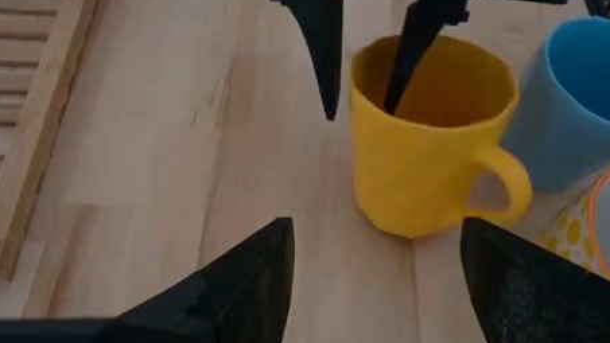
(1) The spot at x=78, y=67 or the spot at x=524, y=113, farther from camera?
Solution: the spot at x=78, y=67
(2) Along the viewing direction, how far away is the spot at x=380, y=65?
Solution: 24.5 centimeters
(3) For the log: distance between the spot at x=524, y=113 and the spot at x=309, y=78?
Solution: 16.5 centimeters
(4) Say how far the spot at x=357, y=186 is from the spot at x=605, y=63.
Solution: 19.1 centimeters
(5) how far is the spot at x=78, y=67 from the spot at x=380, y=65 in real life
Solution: 24.1 centimeters
